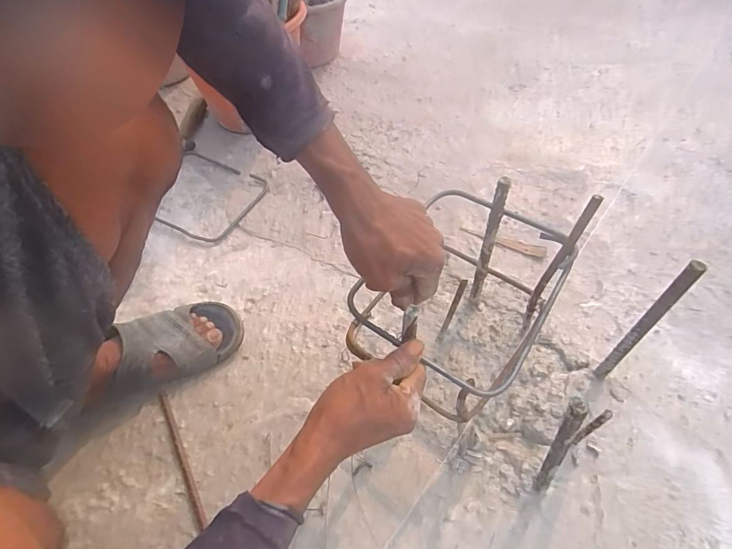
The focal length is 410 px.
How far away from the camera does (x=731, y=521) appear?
1.504 ft

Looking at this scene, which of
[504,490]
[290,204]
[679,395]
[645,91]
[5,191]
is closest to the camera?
[5,191]

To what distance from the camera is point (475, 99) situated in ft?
3.425

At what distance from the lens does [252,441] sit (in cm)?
53.8

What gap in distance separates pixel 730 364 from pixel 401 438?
0.470 metres

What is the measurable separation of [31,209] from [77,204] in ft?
0.086

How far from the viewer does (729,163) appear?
83.0cm

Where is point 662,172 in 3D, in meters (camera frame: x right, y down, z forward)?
(0.587, -0.202, 0.817)

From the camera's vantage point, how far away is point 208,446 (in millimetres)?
537

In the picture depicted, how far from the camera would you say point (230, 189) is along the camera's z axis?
85.5 cm

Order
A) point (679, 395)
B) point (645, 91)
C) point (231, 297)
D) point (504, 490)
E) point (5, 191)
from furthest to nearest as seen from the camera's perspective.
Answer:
point (645, 91), point (231, 297), point (679, 395), point (504, 490), point (5, 191)

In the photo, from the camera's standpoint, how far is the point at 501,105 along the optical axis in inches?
40.09

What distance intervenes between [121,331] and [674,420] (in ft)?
2.428

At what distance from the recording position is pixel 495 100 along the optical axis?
3.368 feet

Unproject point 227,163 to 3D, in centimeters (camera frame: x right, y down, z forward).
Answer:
(-30.5, -24.5, 91.2)

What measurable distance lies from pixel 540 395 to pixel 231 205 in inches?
25.39

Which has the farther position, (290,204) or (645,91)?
(645,91)

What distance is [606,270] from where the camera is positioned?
2.221 feet

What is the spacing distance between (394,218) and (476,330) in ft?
1.056

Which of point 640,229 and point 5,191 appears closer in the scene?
point 5,191

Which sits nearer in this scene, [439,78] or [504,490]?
[504,490]

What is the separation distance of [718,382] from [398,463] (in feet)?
1.466

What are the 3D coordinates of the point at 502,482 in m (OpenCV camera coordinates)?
(0.163, 0.247, 0.491)
